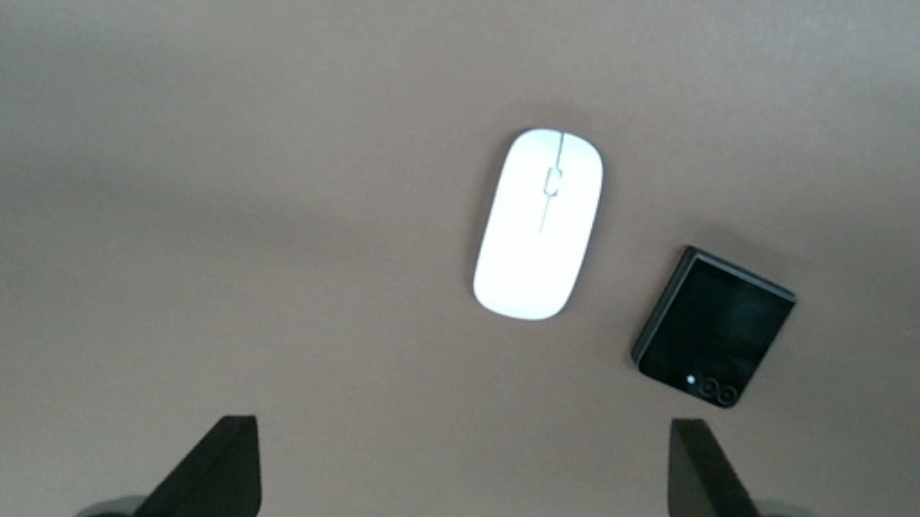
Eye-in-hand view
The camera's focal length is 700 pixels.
distance from camera to the phone?
The camera sees the phone at a depth of 41.1 centimeters.

Could a parallel gripper set to 5 centimeters close around the phone?
no

